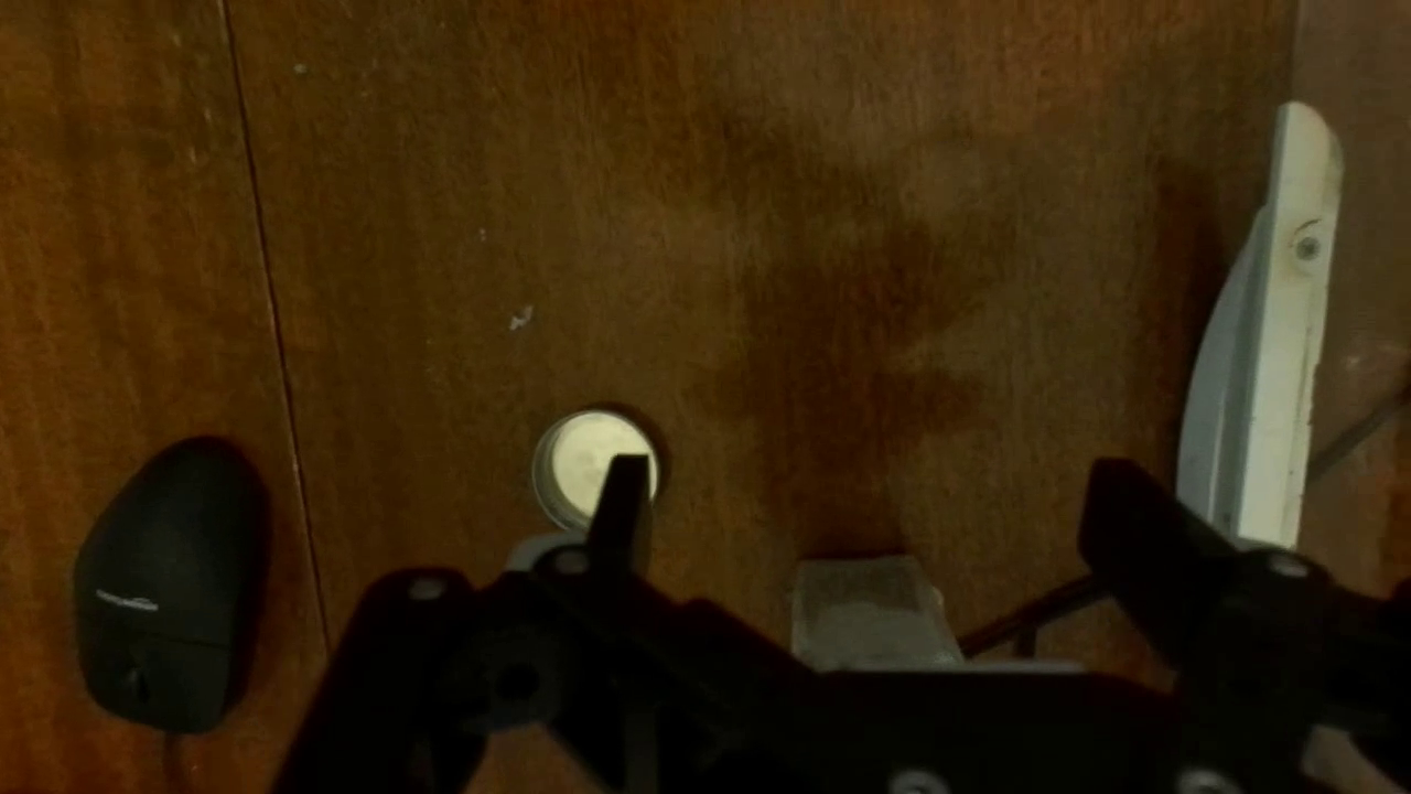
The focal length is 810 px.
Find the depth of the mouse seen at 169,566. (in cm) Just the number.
27.4
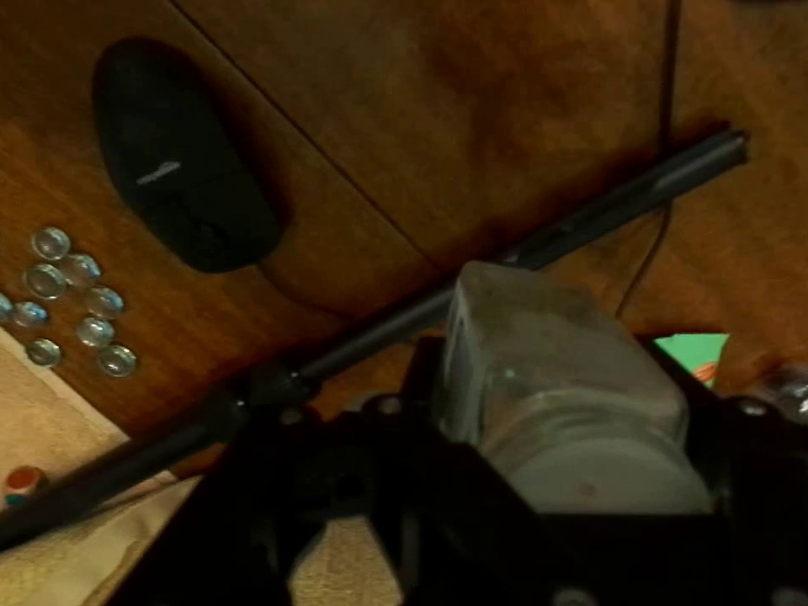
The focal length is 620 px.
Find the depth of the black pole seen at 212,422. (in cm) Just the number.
33.2
